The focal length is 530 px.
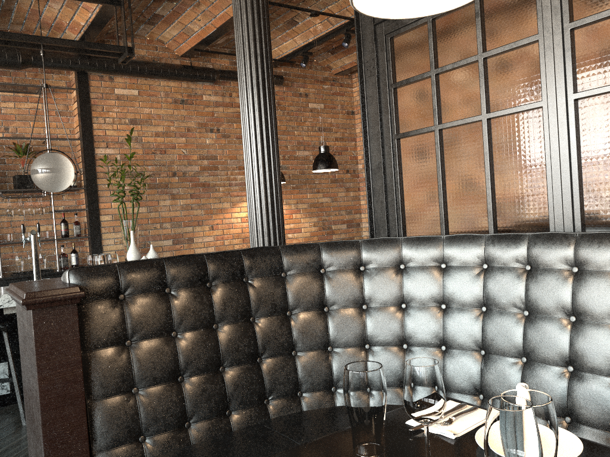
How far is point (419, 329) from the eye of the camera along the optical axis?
227cm

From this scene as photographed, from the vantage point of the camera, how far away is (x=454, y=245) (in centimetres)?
225

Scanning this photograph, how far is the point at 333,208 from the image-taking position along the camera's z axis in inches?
323

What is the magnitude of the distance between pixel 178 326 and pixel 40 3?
4.80 meters

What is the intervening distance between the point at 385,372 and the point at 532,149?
1240 millimetres

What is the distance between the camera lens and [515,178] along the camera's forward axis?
8.37 ft

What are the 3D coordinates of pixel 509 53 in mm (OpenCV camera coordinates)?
(977, -837, 2530)

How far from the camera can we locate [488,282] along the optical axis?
2130 mm

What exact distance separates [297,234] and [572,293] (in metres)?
6.04

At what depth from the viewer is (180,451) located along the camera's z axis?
6.36ft

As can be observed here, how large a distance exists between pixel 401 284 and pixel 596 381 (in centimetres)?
83

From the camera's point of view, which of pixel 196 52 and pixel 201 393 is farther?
pixel 196 52

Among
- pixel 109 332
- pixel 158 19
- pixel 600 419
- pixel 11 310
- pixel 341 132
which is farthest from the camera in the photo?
pixel 341 132

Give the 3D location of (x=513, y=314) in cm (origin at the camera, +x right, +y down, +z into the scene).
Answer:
(80, 33, 204)

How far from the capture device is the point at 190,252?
270 inches

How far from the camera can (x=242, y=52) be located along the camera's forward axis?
2.86 meters

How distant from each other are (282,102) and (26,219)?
3.74 m

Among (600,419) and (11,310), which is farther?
(11,310)

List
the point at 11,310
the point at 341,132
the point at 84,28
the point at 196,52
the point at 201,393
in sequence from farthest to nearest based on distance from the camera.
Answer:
1. the point at 341,132
2. the point at 196,52
3. the point at 84,28
4. the point at 11,310
5. the point at 201,393

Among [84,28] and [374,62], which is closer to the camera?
[374,62]

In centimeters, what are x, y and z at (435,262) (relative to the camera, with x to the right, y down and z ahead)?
(57, 15, 230)

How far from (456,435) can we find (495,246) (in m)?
1.00

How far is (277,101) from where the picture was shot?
7.66 meters
